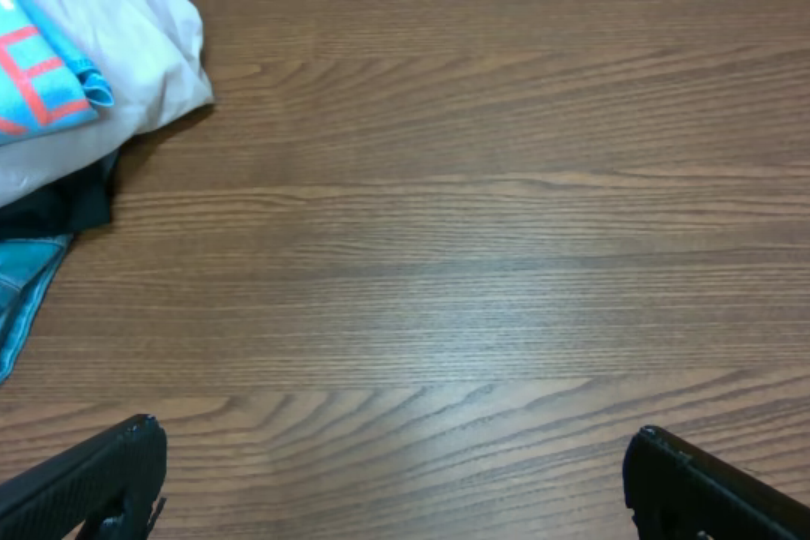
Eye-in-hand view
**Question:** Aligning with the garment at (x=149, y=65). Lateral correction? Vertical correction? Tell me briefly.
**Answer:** Jog 0.180 m left and 0.052 m up.

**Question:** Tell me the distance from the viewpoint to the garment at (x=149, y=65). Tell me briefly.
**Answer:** 0.349 m from the camera.

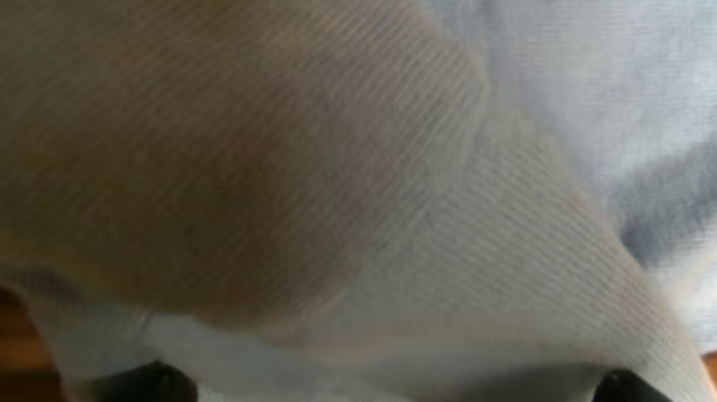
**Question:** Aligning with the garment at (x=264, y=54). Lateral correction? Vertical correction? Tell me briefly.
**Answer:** Jog 0.014 m left and 0.048 m up.

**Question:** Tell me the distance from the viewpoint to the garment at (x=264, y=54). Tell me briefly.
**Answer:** 0.078 m from the camera.

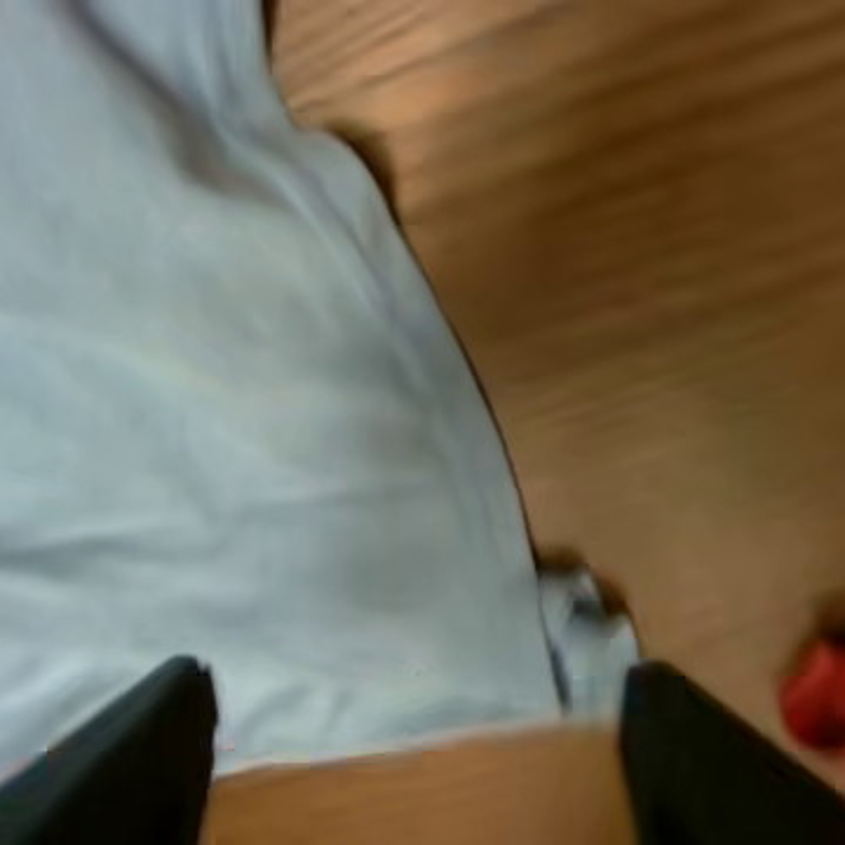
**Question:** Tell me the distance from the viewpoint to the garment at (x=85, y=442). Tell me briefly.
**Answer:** 0.206 m from the camera.

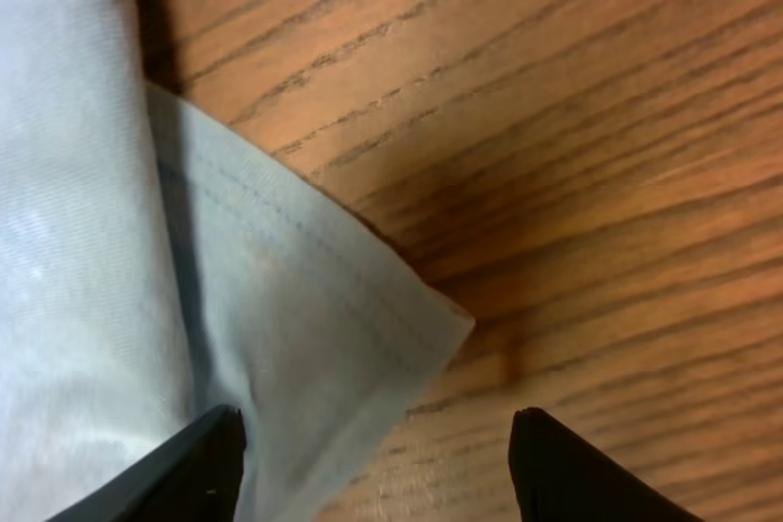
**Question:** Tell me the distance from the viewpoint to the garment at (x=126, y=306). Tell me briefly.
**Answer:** 0.107 m from the camera.

